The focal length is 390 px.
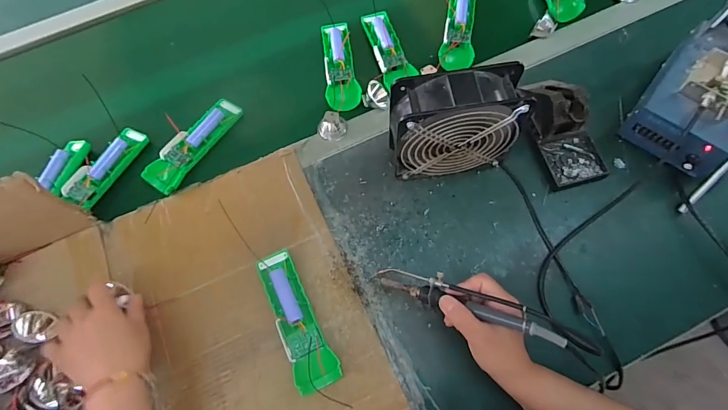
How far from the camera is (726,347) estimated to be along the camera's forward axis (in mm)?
837

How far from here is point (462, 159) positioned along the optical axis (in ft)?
1.595

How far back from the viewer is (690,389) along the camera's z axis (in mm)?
832

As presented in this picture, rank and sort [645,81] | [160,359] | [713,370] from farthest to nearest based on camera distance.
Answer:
[713,370], [645,81], [160,359]

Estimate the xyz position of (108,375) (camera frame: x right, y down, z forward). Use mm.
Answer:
(-228, 152, 351)

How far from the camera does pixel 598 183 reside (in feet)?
1.614

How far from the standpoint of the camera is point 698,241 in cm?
44.6

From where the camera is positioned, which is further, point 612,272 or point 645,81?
point 645,81

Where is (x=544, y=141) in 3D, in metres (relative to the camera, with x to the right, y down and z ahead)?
(0.236, -0.083, 0.513)

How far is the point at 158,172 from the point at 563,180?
0.536m

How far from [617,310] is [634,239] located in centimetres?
9.4

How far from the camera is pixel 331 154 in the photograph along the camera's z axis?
549 mm

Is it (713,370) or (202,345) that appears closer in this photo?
(202,345)

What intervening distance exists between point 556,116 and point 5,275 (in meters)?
0.692

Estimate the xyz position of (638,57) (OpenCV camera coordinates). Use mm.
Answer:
(387, -208, 555)

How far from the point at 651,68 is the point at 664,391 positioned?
2.311ft

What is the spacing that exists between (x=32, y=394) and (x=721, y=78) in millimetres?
795

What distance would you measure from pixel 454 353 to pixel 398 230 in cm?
15.6

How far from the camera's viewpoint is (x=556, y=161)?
1.679 ft

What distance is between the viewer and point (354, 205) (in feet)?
1.688

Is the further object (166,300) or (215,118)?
(215,118)

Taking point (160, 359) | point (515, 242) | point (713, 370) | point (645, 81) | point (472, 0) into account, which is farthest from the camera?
point (713, 370)

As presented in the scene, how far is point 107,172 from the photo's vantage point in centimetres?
53.2
